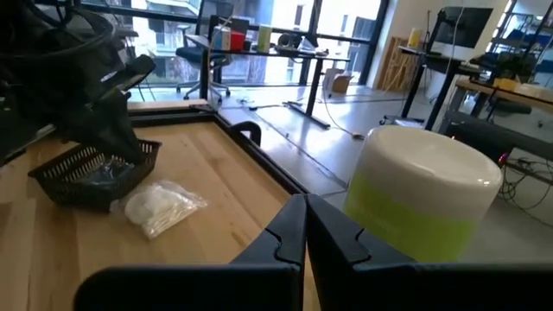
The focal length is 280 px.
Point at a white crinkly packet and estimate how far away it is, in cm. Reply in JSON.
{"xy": [160, 206], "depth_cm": 39.7}
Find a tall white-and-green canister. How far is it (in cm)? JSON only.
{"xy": [424, 194], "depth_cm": 19.2}
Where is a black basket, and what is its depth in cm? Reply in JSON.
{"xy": [83, 173], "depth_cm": 44.4}
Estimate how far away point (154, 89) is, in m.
3.297
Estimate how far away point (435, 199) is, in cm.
19.0
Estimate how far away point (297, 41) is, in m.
2.900
